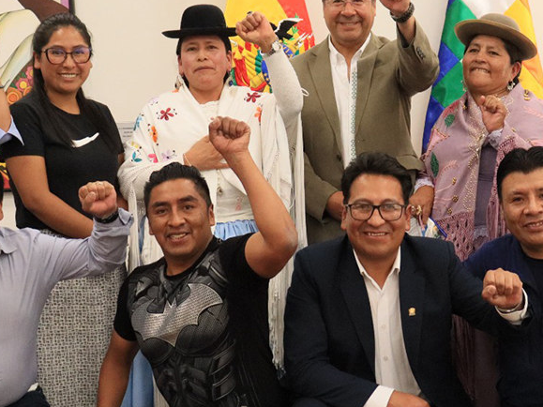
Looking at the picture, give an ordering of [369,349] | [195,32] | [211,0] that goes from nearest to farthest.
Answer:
[369,349]
[195,32]
[211,0]

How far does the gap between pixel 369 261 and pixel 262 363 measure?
0.39 m

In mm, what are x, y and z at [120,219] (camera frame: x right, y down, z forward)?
(-399, 45, 2454)

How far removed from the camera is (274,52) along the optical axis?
8.97 feet

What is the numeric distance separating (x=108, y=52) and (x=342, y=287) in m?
2.67

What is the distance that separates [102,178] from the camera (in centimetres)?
283

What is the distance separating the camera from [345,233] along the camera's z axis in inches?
99.7

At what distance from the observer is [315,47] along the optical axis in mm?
3137

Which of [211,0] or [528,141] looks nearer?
[528,141]

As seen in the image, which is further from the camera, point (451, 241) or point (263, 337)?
point (451, 241)

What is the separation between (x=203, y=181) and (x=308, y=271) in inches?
14.4

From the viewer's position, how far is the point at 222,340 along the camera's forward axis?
2351 mm

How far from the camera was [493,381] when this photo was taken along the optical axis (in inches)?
96.2

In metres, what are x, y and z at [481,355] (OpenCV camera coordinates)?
(0.58, 0.42, 2.45)

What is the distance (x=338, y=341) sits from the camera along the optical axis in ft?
7.80

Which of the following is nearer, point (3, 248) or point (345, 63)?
point (3, 248)

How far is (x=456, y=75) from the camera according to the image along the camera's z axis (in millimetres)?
4161

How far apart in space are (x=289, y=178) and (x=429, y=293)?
0.62 meters

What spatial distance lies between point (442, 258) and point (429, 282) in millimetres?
75

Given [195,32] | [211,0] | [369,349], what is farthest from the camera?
[211,0]

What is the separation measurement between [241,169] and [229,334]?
0.43 meters

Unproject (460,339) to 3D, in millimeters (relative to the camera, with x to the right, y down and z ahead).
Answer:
(535, 385, 2523)

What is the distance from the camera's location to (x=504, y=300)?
7.13 feet
